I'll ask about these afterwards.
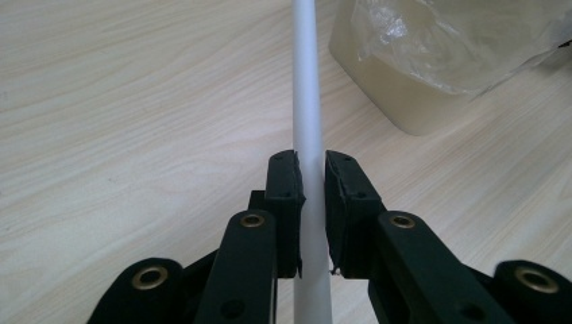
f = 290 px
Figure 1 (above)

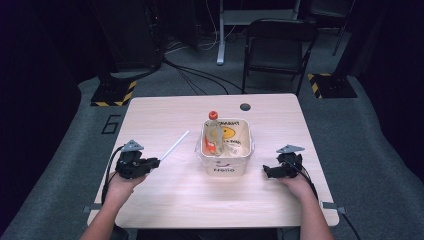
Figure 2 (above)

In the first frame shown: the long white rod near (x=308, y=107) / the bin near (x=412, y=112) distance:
14.6 centimeters.
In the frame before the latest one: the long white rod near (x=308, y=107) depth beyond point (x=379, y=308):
5.6 centimeters.
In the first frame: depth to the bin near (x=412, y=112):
23.9 centimeters.
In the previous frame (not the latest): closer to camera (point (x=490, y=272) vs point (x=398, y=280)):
Point (x=398, y=280).
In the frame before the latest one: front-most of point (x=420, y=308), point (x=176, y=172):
Point (x=420, y=308).
